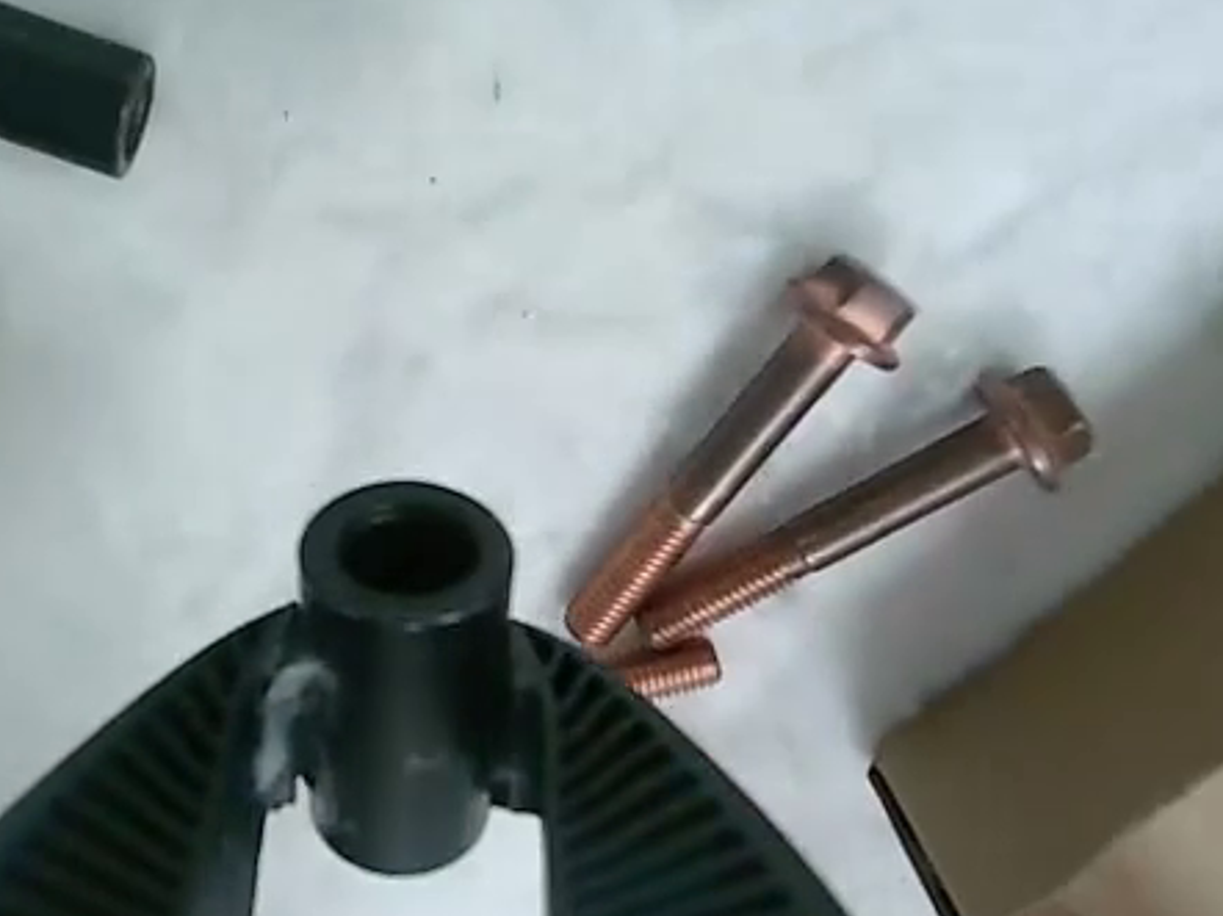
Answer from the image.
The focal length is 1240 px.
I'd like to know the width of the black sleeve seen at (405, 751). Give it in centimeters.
2.4
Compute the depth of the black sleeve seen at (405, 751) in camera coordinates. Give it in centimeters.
11.8
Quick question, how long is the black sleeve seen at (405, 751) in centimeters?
4.0
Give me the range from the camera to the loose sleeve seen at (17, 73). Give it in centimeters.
17.2
